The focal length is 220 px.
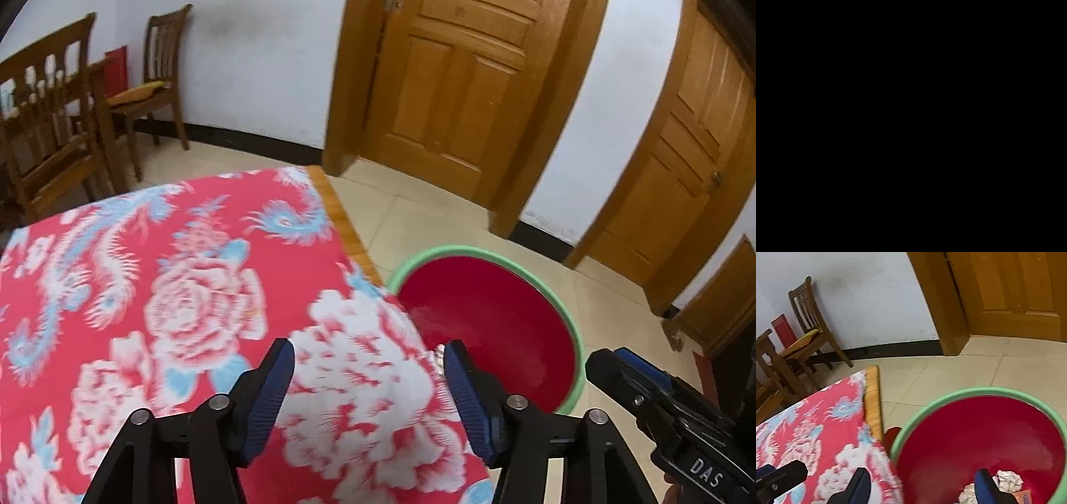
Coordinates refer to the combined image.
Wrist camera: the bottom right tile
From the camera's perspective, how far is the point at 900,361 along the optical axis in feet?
5.61

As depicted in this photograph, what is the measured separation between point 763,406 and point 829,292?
1.07 metres

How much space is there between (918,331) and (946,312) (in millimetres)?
262

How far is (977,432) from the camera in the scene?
36.3 cm

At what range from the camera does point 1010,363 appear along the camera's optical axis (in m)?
1.21

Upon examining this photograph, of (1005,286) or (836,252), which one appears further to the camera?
(836,252)

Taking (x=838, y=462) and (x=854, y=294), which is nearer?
(x=838, y=462)

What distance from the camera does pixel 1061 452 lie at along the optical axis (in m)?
0.21

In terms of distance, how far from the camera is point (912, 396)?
130.5 cm

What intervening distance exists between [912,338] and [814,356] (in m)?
1.26

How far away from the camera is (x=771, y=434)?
1.453 ft

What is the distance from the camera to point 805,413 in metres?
0.45

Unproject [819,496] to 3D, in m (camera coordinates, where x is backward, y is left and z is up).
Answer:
(-0.246, 0.125, -0.151)

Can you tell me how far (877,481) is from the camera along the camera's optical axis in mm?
234

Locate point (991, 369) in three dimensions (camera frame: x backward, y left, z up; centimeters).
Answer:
(-123.9, -46.2, 6.2)

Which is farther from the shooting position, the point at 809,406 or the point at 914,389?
the point at 914,389

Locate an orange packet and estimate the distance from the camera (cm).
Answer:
(1024, 499), 33.2 cm

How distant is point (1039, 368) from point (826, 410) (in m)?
1.10
